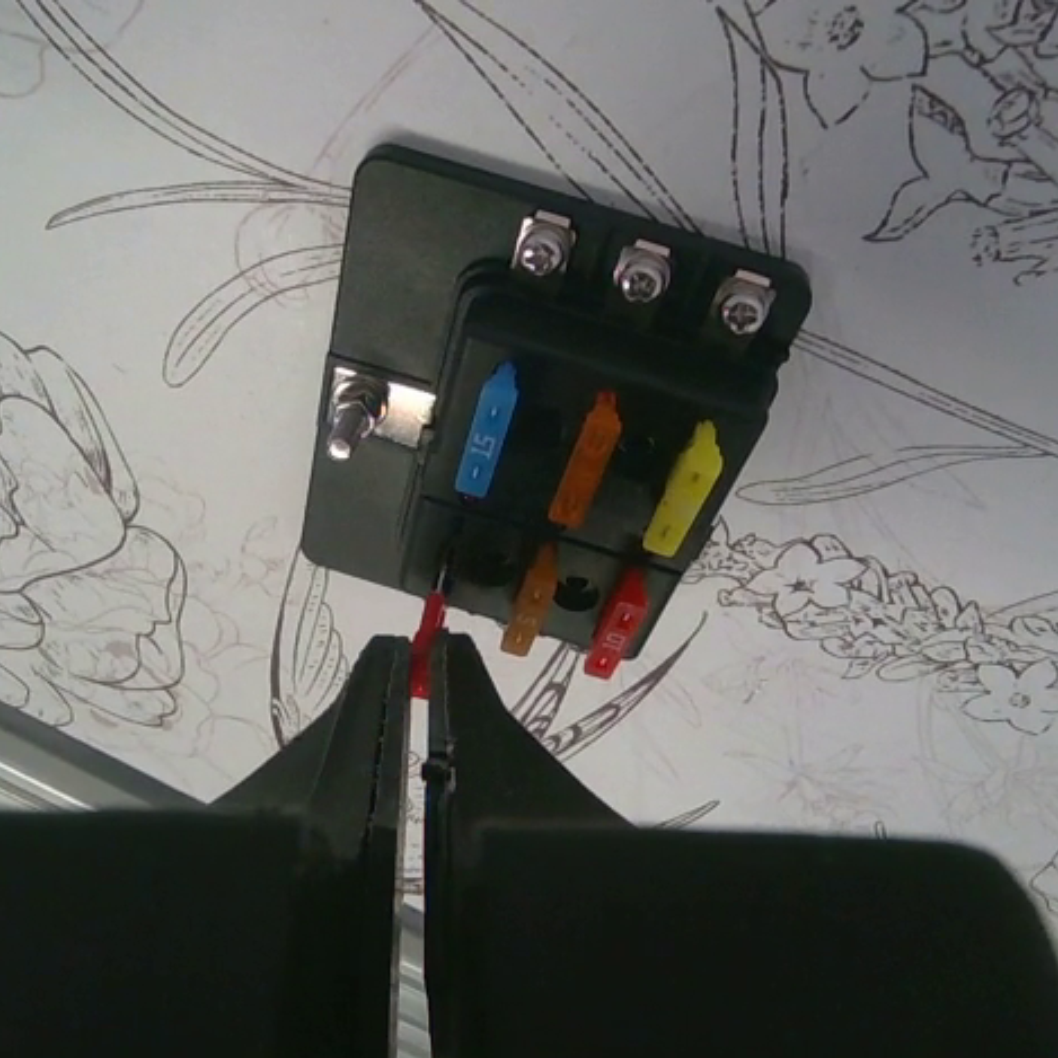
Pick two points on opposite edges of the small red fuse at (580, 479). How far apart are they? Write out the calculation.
True size ≈ 2.0 cm
Endpoints: (562, 523), (615, 399)
Size in the image = √((615 - 562)² + (523 - 399)²) = 135 px
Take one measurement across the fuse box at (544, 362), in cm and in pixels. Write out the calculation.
True size ≈ 7.0 cm
Endpoints: (468, 611), (594, 203)
Size in the image = √((594 - 468)² + (611 - 203)²) = 427 px
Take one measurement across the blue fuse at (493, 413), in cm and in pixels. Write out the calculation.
True size ≈ 2.0 cm
Endpoints: (471, 494), (508, 361)
Size in the image = √((508 - 471)² + (494 - 361)²) = 138 px
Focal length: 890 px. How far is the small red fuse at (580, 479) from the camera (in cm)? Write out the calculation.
Depth = focal length × true size / size in the image = 890 × 2.0 / 135 = 13.2 cm
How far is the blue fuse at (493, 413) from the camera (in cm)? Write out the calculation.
Depth = focal length × true size / size in the image = 890 × 2.0 / 138 = 12.9 cm
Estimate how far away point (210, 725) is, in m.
0.242
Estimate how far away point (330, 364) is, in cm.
15.3
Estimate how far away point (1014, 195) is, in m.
0.119
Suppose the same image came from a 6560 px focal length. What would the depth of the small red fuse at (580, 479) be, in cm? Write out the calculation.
Depth = focal length × true size / size in the image = 6560 × 2.0 / 135 = 97.2 cm
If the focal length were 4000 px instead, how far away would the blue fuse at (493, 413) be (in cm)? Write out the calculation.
Depth = focal length × true size / size in the image = 4000 × 2.0 / 138 = 58.0 cm
